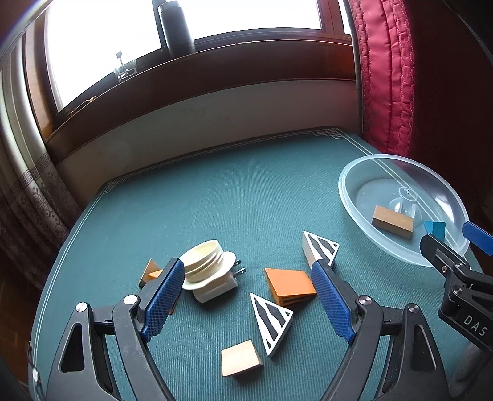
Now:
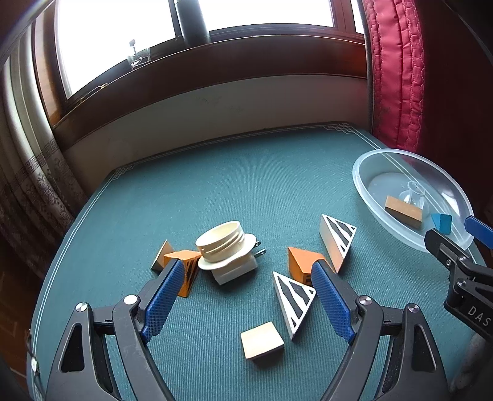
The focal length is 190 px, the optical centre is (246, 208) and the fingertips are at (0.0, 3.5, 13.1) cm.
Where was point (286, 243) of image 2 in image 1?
[268, 260]
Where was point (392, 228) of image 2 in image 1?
[378, 243]
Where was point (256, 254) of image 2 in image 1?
[236, 273]
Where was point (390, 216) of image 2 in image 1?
[376, 230]
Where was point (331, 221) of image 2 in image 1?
[312, 238]
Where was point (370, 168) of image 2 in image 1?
[358, 176]
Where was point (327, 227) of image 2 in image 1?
[308, 244]
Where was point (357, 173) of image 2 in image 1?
[343, 183]
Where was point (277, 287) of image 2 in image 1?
[253, 309]
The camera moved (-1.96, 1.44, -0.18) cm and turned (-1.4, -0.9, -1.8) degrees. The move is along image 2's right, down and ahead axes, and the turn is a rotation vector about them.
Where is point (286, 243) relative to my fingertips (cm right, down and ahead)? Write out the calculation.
Match in image 1: (268, 260)
Lens distortion: small
Corrected for the turn = (268, 260) rotated by (1.4, 0.9, 1.8) degrees = (269, 256)
Parallax in x = 269 - 286 = -17 px
Pixels from centre = 269 - 246 = 23 px
Depth = (focal length × move right - pixels from centre × move ahead) / parallax = (190 × (-1.96) - 23 × (-0.18)) / (-17) = (-372.4 - (-4.14)) / (-17) = -368.26 / (-17) = 21.7 cm
Right of the camera = (x - centre x) × depth / focal length = (286 - 246) × 21.7 / 190 = 4.6 cm
Down from the camera = (y - centre y) × depth / focal length = (243 - 208) × 21.7 / 190 = 4.0 cm
Offset = (right, down, depth) - fingertips = (4.6, 4.0, 21.7) - (0.0, 3.5, 13.1) = (4.6, 0.5, 8.6) cm
Between the fingers? no
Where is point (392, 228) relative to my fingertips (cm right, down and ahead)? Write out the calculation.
Match in image 1: (378, 243)
Lens distortion: too large to triangulate
Estimated depth ≈ 15.5 cm
Right of the camera ≈ 15.3 cm
Down from the camera ≈ 2.0 cm
Offset = (right, down, depth) - fingertips = (15.3, 2.0, 15.5) - (0.0, 3.5, 13.1) = (15.3, -1.5, 2.4) cm
Between the fingers? no
